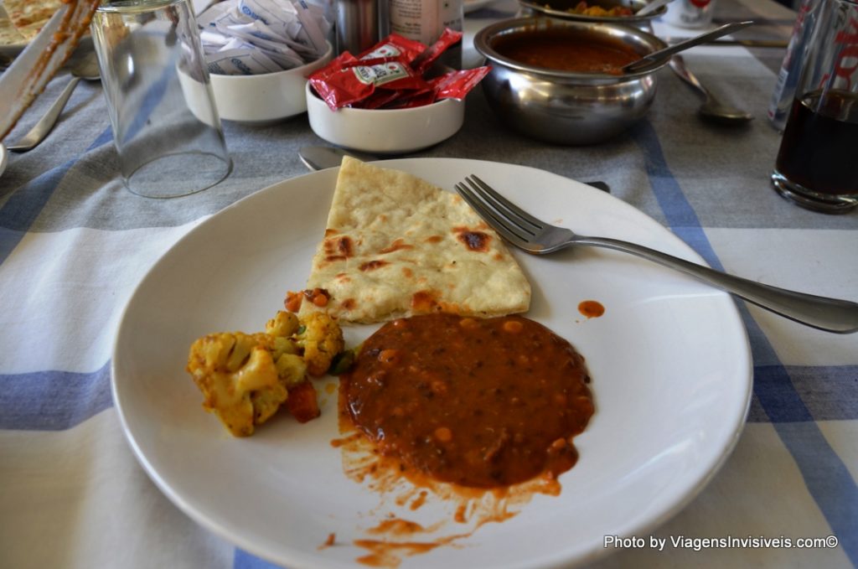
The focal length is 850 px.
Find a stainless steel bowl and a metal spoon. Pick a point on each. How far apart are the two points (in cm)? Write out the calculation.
Stainless steel bowl: pixel (566, 90), depth ≈ 59.5 cm
Metal spoon: pixel (680, 45), depth ≈ 59.6 cm
Difference across the image ≈ 8.6 cm
Depth difference = 59.6 − 59.5 = 0.1 cm
Total distance = √(difference across the image² + depth difference²) = √(8.6² + 0.1²) = 8.6 cm
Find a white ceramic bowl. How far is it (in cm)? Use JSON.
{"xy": [385, 125], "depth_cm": 58.4}
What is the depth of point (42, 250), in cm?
52.4
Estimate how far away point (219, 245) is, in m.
0.486
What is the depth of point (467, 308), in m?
0.464
